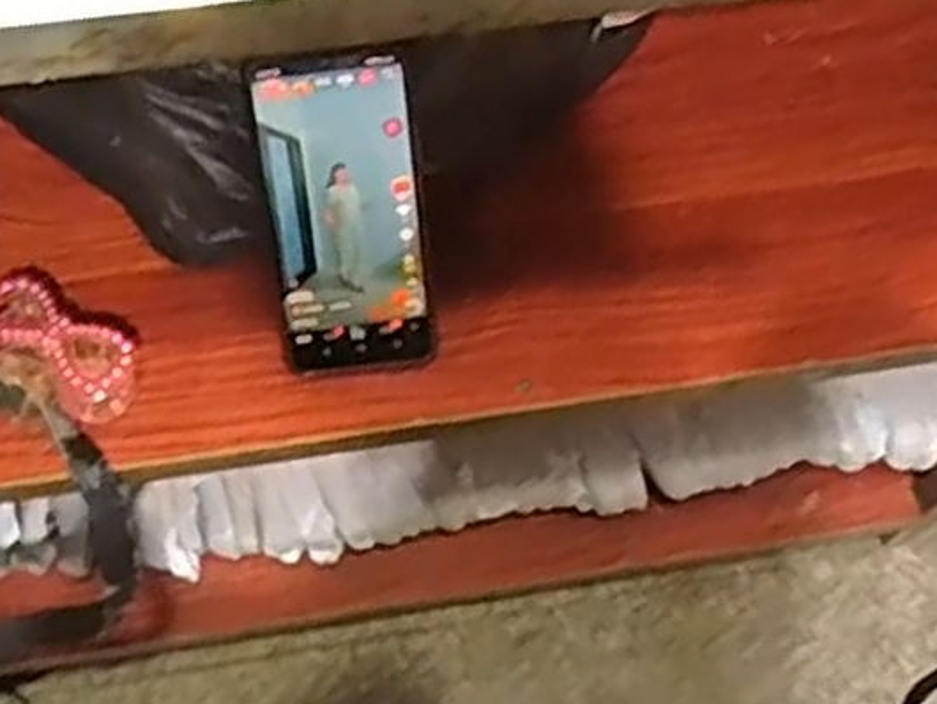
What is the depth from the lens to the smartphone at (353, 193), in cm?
59.0
